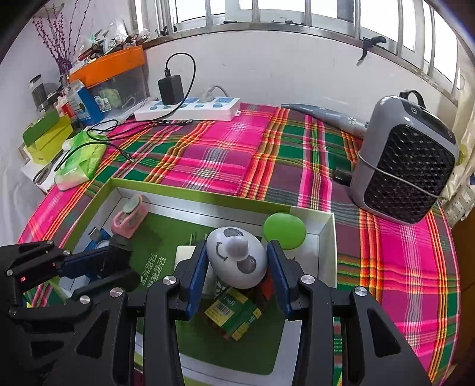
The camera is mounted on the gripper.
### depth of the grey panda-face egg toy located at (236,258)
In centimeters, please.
The grey panda-face egg toy located at (236,258) sits about 10.1 centimeters away.

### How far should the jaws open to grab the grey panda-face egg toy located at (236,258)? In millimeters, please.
My estimate is 36 millimeters.

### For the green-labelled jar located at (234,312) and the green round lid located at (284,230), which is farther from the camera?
The green round lid.

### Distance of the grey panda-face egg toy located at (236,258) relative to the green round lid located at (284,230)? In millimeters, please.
48 millimeters

